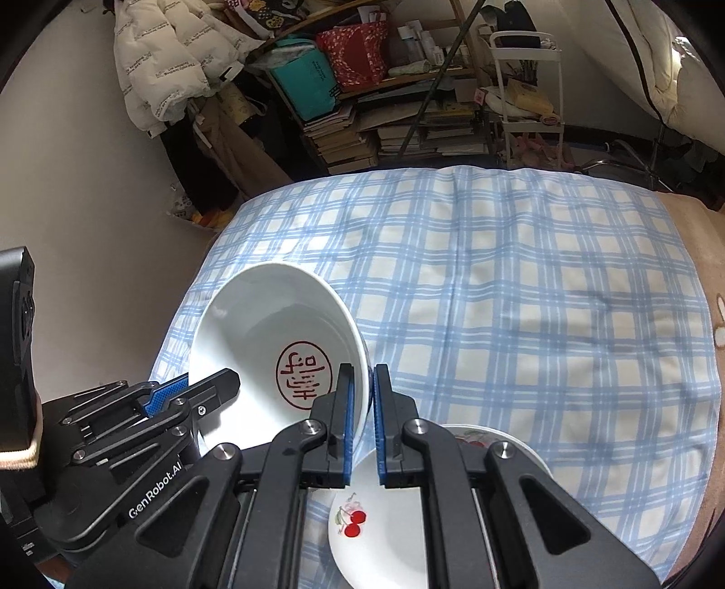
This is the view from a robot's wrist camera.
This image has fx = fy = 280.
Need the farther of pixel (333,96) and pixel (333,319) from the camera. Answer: Pixel (333,96)
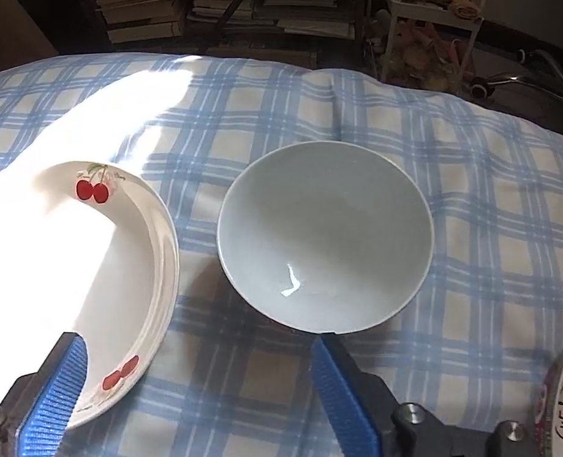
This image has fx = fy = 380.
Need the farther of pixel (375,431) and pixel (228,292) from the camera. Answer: Pixel (228,292)
